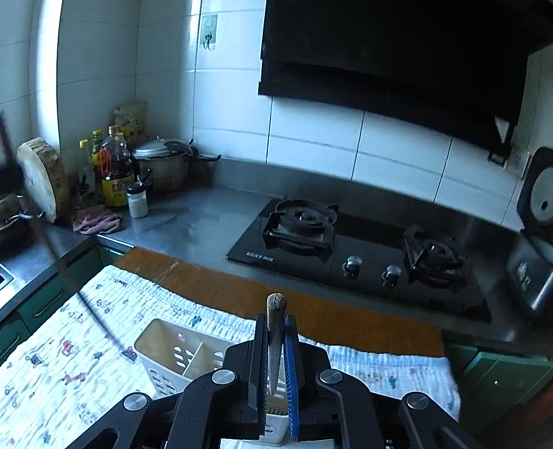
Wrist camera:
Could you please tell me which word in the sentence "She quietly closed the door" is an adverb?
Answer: The adverb in that sentence is "quietly".
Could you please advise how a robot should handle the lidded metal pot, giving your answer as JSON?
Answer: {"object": "lidded metal pot", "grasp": "hold by the handles", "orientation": "keep upright and level", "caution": "it may be hot or full, so move slowly and keep the lid on"}
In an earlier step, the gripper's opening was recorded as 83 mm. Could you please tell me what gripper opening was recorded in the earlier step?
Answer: The recorded gripper opening was 83 mm.
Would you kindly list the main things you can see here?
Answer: Gas stove, lidded pot, bottles, pale container, patterned cloth, wall tiles, gripper
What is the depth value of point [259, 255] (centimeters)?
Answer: 73.1
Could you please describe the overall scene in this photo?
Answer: This is a kitchen with a dark countertop, white wall tiles and a black two-burner gas stove. In front is a surface covered with a patterned white cloth, where a pale divided container stands. Black gripper jaws reach in from the bottom edge, with a slim light-coloured item between them.
